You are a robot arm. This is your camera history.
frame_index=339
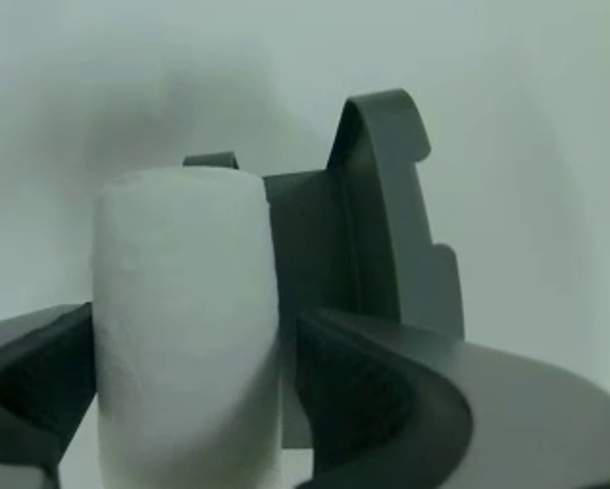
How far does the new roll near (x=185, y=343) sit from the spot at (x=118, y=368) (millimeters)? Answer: 22mm
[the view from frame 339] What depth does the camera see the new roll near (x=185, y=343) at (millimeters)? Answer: 72mm
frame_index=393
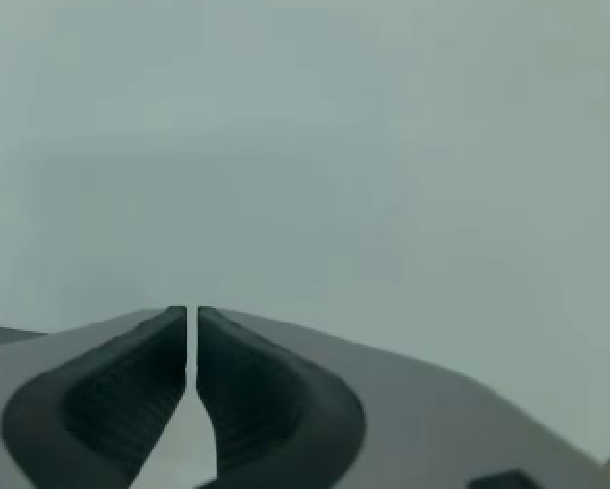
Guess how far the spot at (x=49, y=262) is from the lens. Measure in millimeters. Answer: 202mm
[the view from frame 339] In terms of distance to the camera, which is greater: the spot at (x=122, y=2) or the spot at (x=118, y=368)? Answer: The spot at (x=122, y=2)
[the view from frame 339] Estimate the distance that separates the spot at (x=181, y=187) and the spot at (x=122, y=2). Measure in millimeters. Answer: 301mm
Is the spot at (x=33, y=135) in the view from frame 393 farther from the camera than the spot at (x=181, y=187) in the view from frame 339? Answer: Yes
